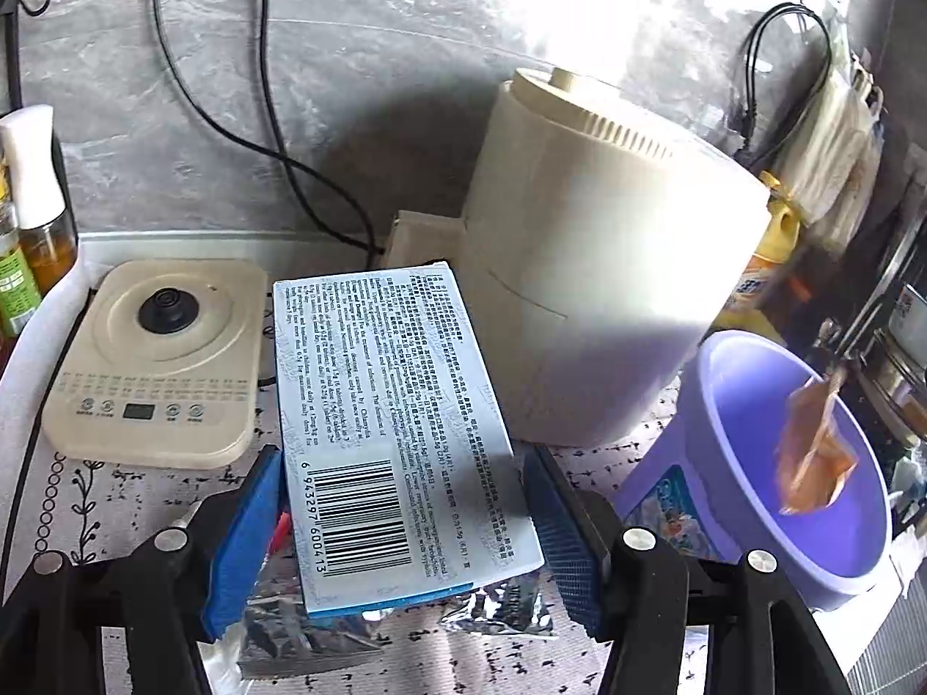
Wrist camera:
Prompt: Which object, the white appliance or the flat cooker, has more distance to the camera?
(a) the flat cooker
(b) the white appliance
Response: (a)

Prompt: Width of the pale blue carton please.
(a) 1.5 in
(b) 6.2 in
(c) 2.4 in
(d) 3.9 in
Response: (c)

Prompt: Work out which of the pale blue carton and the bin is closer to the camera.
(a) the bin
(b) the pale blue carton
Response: (b)

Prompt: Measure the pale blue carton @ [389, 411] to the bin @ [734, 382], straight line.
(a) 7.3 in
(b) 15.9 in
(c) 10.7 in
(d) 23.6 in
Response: (c)

